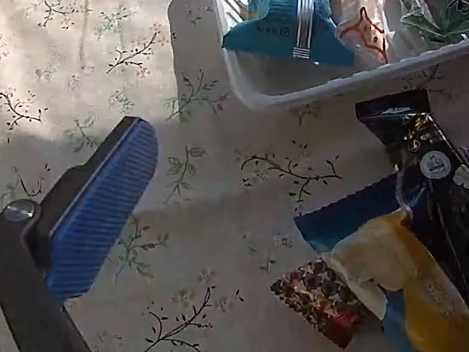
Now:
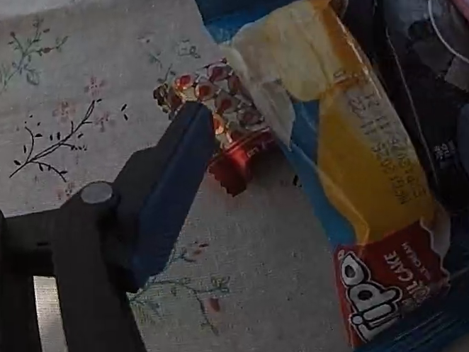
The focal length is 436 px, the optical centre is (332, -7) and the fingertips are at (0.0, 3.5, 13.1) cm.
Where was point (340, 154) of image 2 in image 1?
[420, 319]
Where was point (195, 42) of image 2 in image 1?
[286, 235]
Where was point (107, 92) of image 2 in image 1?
[219, 280]
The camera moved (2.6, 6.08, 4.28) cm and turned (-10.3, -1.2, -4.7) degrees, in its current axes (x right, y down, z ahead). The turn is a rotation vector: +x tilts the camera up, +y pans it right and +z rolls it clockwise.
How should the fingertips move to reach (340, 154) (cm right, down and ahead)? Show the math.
Match in image 1: (420, 319)
Lens distortion: too large to triangulate
Depth ~ 9.4 cm
Right of the camera ~ 0.2 cm
Down from the camera ~ 3.7 cm
Offset = (right, down, depth) - fingertips = (0.2, 3.7, 9.4) - (0.0, 3.5, 13.1) = (0.2, 0.2, -3.7) cm
Would the fingertips close on that exact spot? maybe
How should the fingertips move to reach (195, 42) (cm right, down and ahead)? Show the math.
Match in image 1: (286, 235)
Lens distortion: too large to triangulate
Depth ~ 16.2 cm
Right of the camera ~ -5.3 cm
Down from the camera ~ 1.9 cm
Offset = (right, down, depth) - fingertips = (-5.3, 1.9, 16.2) - (0.0, 3.5, 13.1) = (-5.3, -1.6, 3.1) cm
Would the fingertips close on that exact spot? no
